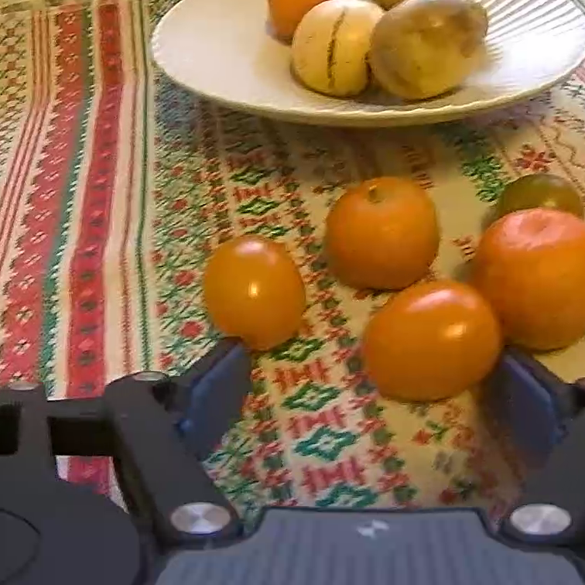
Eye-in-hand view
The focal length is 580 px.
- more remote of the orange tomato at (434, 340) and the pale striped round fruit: The pale striped round fruit
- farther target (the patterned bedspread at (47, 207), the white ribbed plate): The white ribbed plate
